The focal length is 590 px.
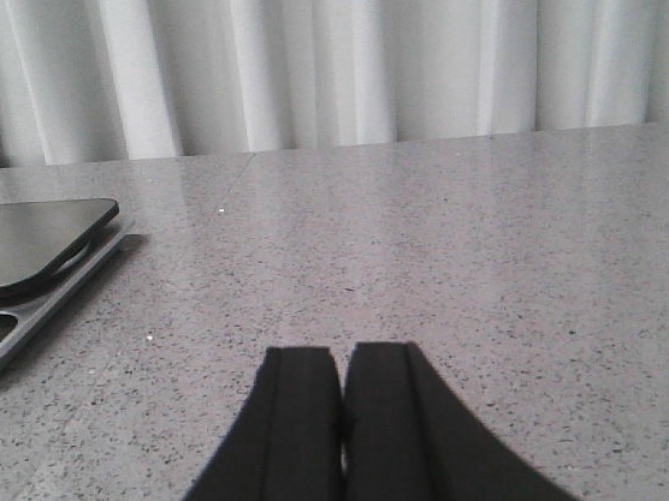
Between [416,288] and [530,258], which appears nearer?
[416,288]

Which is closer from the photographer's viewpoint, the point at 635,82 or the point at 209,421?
the point at 209,421

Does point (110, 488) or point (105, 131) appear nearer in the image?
point (110, 488)

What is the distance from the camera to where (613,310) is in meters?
0.328

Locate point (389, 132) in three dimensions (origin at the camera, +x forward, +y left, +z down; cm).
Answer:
(70.6, -6.6, -14.1)

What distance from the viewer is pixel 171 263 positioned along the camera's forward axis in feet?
1.391

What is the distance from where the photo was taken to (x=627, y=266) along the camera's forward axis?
372mm

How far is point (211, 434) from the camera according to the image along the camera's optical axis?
0.261 metres

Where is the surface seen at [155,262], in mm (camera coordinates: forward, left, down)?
(428, 129, 9)

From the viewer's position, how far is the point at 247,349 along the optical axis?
319 mm

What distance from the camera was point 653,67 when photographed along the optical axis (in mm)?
676

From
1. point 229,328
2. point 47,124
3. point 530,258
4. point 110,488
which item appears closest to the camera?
point 110,488

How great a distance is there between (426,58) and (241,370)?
19.55 inches

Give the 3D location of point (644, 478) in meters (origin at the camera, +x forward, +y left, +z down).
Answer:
(0.224, -0.114, 0.084)

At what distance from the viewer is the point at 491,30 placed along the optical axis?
0.652 meters

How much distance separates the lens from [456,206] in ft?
1.596

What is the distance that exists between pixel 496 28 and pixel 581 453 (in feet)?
1.736

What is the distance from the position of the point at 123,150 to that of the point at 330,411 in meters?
0.726

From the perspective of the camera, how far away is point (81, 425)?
0.894ft

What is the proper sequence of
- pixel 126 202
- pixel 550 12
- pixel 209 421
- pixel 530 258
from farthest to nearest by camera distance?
pixel 550 12 > pixel 126 202 > pixel 530 258 > pixel 209 421

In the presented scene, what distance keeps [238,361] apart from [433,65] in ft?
1.609

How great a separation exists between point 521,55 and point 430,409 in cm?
65.8

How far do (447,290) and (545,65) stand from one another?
433mm
